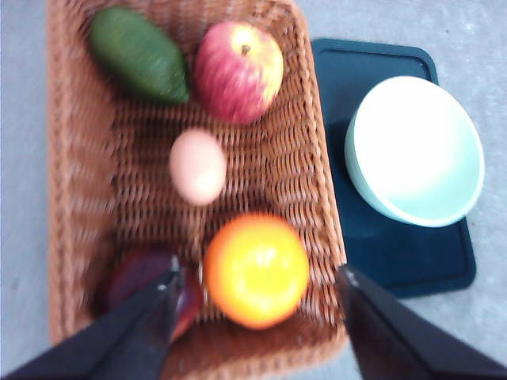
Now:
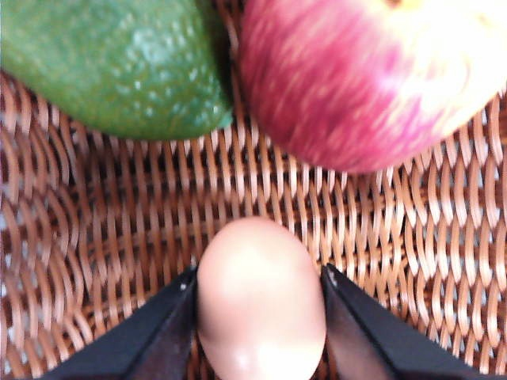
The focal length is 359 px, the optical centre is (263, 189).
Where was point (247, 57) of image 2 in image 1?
[195, 69]
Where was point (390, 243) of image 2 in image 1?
[261, 170]
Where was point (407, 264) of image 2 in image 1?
[270, 180]
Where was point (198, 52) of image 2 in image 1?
[177, 67]
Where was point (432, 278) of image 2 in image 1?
[279, 181]
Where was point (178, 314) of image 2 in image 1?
on the gripper
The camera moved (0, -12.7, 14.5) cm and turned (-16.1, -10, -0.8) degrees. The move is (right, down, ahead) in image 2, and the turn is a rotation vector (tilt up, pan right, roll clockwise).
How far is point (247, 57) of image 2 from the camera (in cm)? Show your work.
In image 1: (195, 69)
Lens distortion: small
Corrected for the turn = (195, 69) rotated by (16.1, 10, 0.8) degrees = (256, -56)
Disparity in y = -56 - 57 = -113 px
Pixels from centre = -56 - 189 = -245 px
Depth = (focal length · move down - pixels from centre · move ahead) / disparity = (359 · (-12.7) - (-245) · 14.5) / (-113) = (-4559.3 - (-3552.5)) / (-113) = -1006.8 / (-113) = 8.9 cm
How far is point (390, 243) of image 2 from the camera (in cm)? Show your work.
In image 1: (261, 170)
Lens distortion: small
Corrected for the turn = (261, 170) rotated by (16.1, 10, 0.8) degrees = (327, 64)
Disparity in y = 64 - 243 = -179 px
Pixels from centre = 64 - 189 = -125 px
Depth = (focal length · move down - pixels from centre · move ahead) / disparity = (359 · (-12.7) - (-125) · 14.5) / (-179) = (-4559.3 - (-1812.5)) / (-179) = -2746.8 / (-179) = 15.3 cm
